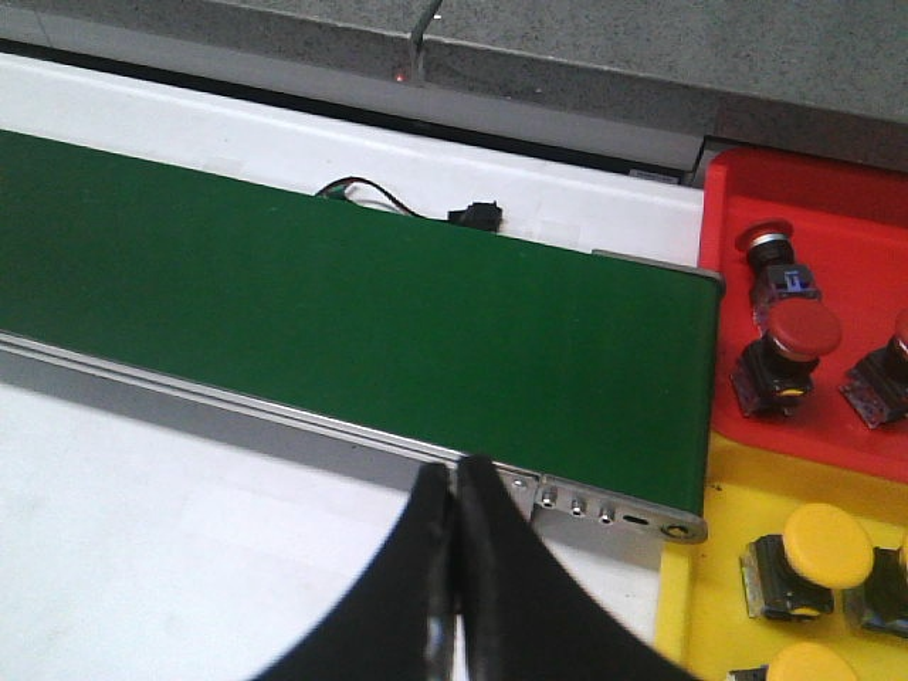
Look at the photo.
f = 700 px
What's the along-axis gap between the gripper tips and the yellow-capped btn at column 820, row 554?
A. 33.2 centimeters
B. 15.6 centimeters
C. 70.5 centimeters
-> B
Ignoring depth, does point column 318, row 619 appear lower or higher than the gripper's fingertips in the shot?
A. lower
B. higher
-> A
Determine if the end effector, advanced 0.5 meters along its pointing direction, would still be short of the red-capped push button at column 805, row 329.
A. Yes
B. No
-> B
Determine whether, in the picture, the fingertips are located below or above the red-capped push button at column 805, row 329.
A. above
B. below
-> B
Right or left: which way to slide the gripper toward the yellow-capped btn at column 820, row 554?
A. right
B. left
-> A
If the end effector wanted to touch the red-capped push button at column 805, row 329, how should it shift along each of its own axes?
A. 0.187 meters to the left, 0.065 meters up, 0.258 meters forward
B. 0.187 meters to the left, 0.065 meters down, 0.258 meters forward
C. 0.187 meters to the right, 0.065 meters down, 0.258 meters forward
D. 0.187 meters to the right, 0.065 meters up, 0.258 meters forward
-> C
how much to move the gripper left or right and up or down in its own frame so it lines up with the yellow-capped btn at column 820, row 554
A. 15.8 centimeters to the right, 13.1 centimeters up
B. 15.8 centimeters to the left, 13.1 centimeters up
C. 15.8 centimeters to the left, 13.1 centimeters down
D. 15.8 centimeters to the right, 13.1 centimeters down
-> D
